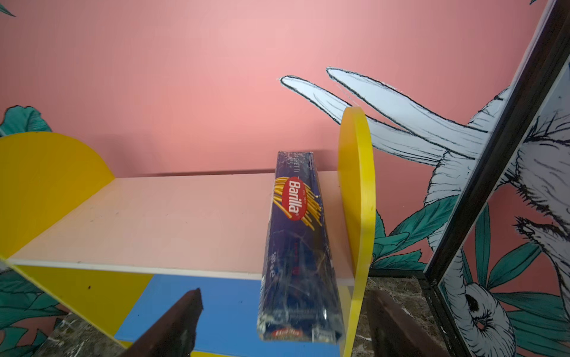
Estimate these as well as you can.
To reach the dark blue Barilla box at (295, 235), the hand has to go right.
